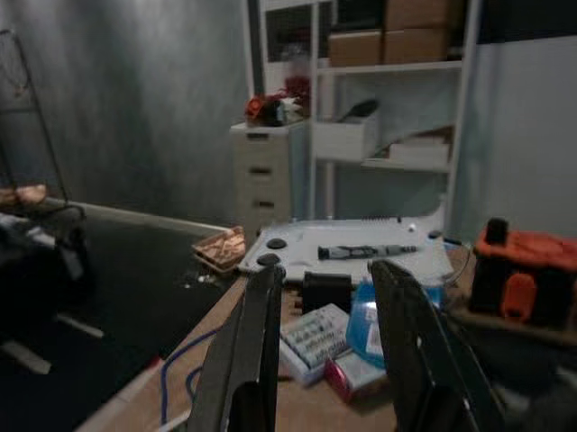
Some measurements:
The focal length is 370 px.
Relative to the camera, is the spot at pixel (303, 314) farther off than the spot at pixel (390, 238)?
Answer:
nope
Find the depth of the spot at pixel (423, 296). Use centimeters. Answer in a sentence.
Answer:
The camera sees the spot at pixel (423, 296) at a depth of 8.7 cm.
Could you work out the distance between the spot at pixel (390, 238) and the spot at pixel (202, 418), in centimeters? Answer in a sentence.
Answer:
The spot at pixel (390, 238) and the spot at pixel (202, 418) are 48.3 cm apart.
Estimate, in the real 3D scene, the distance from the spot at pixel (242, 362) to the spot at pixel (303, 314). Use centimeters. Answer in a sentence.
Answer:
The spot at pixel (303, 314) lies at a distance from the spot at pixel (242, 362) of about 31.8 cm.
